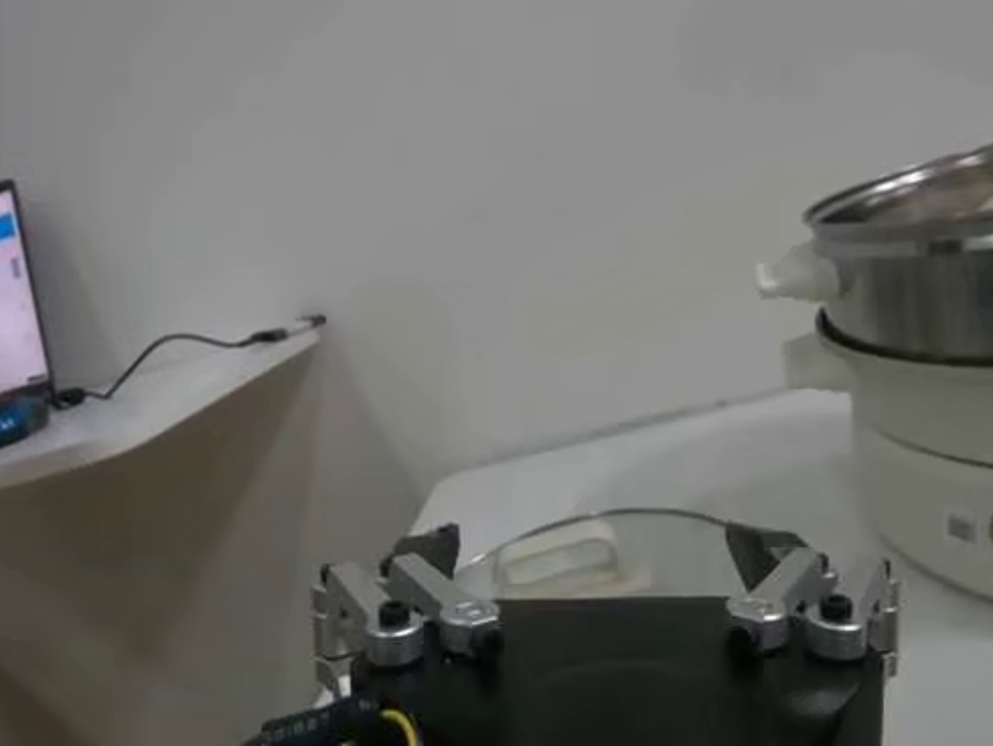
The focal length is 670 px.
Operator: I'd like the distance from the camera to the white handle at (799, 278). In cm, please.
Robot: 39.2 centimetres
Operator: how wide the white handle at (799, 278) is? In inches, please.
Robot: 1.9 inches
